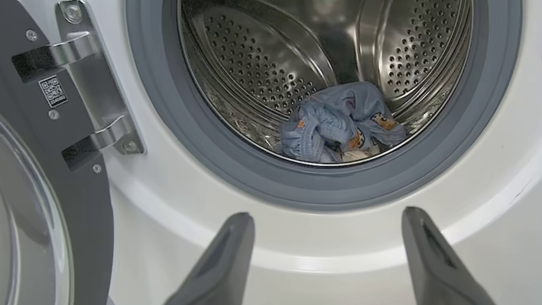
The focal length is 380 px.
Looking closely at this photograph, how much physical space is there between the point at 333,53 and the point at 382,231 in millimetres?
345

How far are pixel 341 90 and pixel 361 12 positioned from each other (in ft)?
0.441

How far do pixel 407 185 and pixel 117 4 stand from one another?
0.293m

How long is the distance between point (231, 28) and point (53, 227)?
45.5cm

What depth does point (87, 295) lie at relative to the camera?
31.3 cm

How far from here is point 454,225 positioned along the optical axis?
367 mm

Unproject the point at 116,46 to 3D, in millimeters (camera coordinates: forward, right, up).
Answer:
(316, -120, 84)

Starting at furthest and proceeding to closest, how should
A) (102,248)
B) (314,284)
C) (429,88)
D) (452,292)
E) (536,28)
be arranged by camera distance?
(429,88) → (314,284) → (102,248) → (536,28) → (452,292)

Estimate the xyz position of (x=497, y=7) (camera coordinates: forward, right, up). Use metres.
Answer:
(0.258, 0.172, 0.112)

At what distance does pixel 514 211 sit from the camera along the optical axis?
333mm

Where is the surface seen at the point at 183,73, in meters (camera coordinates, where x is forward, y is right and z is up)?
(0.344, -0.075, 0.069)

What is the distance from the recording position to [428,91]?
0.534m

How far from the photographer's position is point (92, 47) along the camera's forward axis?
31.1 cm

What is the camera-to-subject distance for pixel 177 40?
1.088 feet

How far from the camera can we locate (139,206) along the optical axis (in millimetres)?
383

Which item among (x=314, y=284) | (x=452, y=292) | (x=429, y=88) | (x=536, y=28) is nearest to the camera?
(x=452, y=292)

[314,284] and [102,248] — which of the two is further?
[314,284]

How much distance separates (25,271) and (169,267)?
179 mm

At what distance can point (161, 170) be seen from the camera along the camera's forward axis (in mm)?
376

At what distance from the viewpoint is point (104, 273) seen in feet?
1.087

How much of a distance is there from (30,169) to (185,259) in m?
0.233

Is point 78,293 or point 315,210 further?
point 315,210
